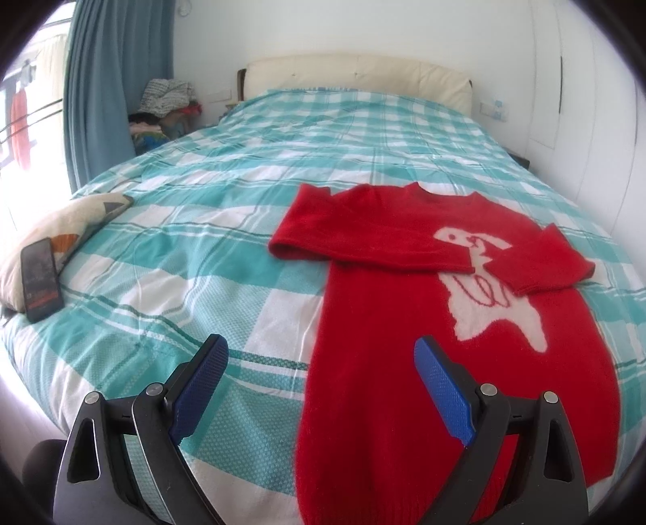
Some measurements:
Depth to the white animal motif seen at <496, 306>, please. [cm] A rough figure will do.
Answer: I'd estimate 20 centimetres.
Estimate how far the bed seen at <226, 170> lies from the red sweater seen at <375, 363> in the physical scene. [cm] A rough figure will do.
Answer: It's about 53 centimetres.
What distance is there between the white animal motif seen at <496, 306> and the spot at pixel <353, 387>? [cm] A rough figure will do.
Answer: Estimated: 17 centimetres.
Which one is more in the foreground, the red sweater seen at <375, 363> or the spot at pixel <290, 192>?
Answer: The red sweater seen at <375, 363> is nearer the lens.
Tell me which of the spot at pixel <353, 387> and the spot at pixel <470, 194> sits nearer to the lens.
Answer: Going with the spot at pixel <353, 387>.
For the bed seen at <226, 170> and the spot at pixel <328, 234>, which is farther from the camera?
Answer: Probably the bed seen at <226, 170>.
